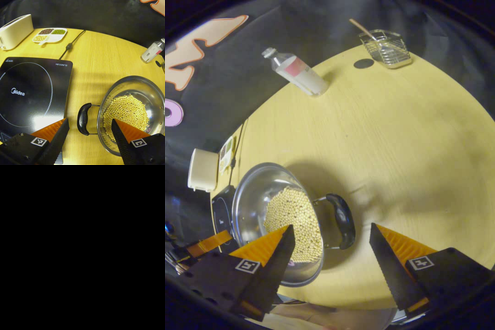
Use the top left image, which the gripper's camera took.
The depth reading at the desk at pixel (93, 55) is 13 inches.
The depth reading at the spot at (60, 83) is 8 inches.
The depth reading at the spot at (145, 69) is 13 inches.
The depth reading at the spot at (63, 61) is 10 inches.
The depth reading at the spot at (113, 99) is 9 inches.
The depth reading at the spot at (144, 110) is 9 inches.
